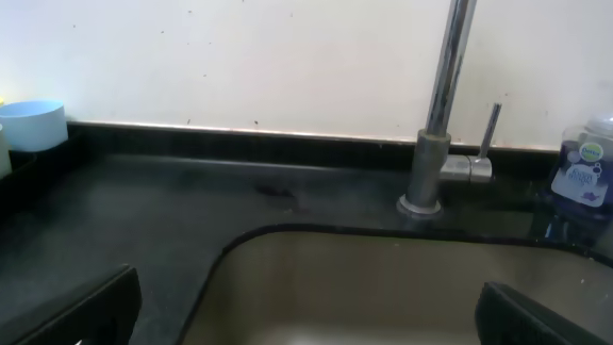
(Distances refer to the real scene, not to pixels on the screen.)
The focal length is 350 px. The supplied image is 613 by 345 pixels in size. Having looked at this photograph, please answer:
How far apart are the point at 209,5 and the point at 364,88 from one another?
0.746 ft

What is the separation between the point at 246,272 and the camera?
14.98 inches

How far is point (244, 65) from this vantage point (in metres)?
0.47

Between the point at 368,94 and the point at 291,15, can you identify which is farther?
the point at 368,94

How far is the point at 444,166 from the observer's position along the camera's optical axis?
1.311 ft

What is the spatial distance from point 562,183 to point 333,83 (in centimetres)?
32.6

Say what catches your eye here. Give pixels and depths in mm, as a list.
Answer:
- blue soap bottle [594,166]: 417 mm
- white wall [235,48]: 460 mm
- tap [444,101]: 371 mm

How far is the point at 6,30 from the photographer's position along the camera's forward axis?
0.46 metres

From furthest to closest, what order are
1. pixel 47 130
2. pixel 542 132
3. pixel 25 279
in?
pixel 542 132 > pixel 47 130 > pixel 25 279

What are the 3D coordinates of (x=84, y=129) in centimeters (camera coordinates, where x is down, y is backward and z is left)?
(-6.3, -50.2, 32.1)

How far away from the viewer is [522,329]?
82 mm

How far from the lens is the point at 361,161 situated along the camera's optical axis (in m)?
0.50

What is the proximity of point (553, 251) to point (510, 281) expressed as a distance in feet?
0.19

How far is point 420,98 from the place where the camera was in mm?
476

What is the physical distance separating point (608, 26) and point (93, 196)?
67.2 cm

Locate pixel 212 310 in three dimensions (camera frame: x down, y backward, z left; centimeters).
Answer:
(12.7, -32.1, 8.6)

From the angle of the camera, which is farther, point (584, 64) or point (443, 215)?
point (584, 64)

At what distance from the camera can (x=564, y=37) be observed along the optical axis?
17.16 inches
